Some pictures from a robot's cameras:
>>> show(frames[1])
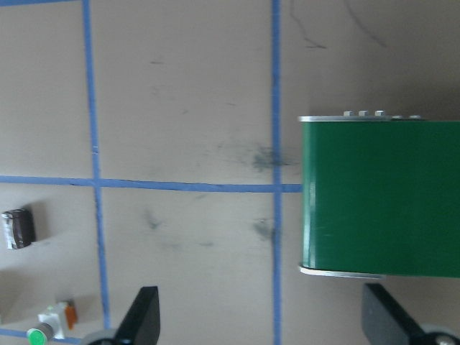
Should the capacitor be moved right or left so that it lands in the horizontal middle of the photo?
right
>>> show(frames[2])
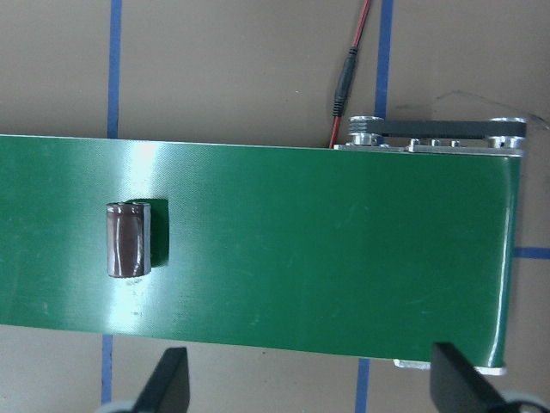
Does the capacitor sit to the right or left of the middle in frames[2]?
left
